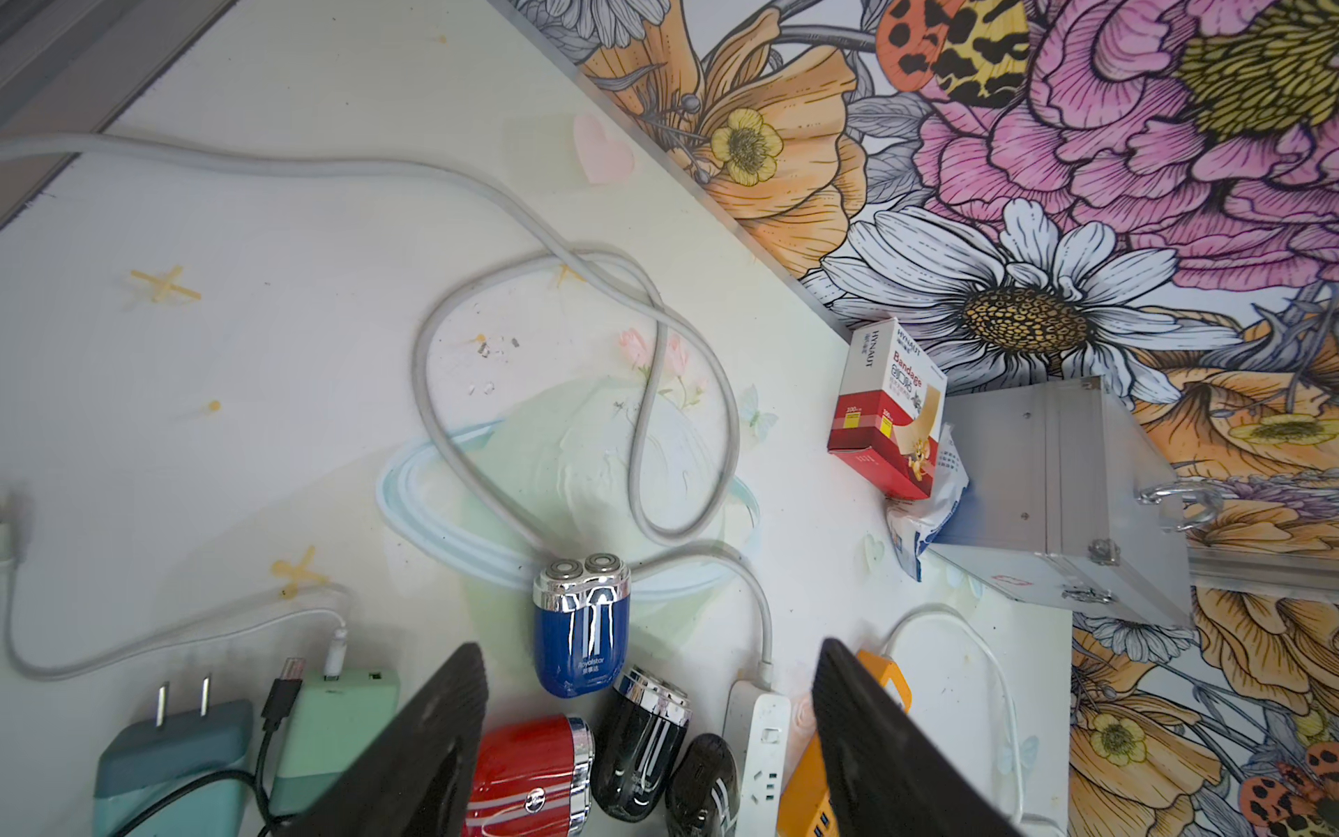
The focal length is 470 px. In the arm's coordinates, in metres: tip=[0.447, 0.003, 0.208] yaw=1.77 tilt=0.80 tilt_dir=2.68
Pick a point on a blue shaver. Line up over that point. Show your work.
Blue shaver: pixel (582, 630)
Spot straight below the gripper: (463, 543)
Gap right in the picture ≈ 0.057 m
Gap up in the picture ≈ -0.043 m
Picture right, in the arm's axes = (cos(yaw), sin(yaw)) = (cos(1.77), sin(1.77)) = (-0.198, 0.980)
Picture up, in the arm's axes = (-sin(yaw), cos(yaw)) = (-0.980, -0.198)
Move = gap right × picture right + gap up × picture up = 0.057 × (-0.198, 0.980) + (-0.043) × (-0.980, -0.198) = (0.031, 0.064) m
New position = tip + move = (0.447, 0.003) + (0.031, 0.064) = (0.478, 0.067) m
Length of the move = √(0.031² + 0.064²) = 0.071 m
Already lined up (within 0.02 m)? 0.071 ≥ 0.02, so no
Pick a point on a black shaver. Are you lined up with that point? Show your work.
Black shaver: pixel (641, 745)
Spot straight below the gripper: (463, 543)
Gap right in the picture ≈ 0.098 m
Gap up in the picture ≈ -0.112 m
Picture right, in the arm's axes = (cos(yaw), sin(yaw)) = (cos(1.77), sin(1.77)) = (-0.198, 0.980)
Picture up, in the arm's axes = (-sin(yaw), cos(yaw)) = (-0.980, -0.198)
Move = gap right × picture right + gap up × picture up = 0.098 × (-0.198, 0.980) + (-0.112) × (-0.980, -0.198) = (0.090, 0.118) m
New position = tip + move = (0.447, 0.003) + (0.090, 0.118) = (0.537, 0.121) m
Length of the move = √(0.090² + 0.118²) = 0.148 m
Lined up (within 0.02 m)? 0.148 ≥ 0.02, so no
